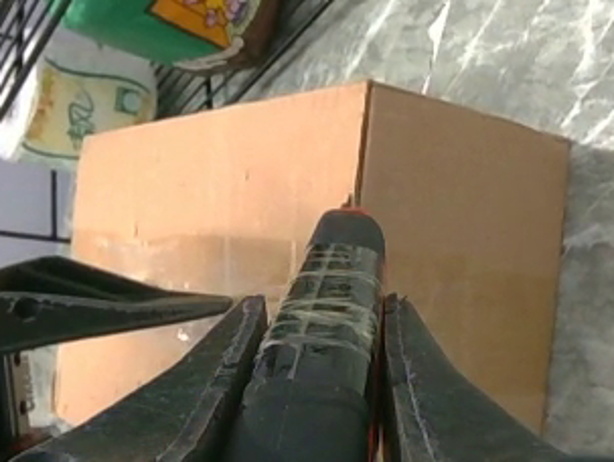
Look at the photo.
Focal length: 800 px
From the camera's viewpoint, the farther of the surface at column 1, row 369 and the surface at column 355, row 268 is the surface at column 1, row 369.
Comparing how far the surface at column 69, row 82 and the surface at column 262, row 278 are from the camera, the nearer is the surface at column 262, row 278.
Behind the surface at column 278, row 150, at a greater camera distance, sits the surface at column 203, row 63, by 0.207 m.
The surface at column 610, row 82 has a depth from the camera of 0.295 m.
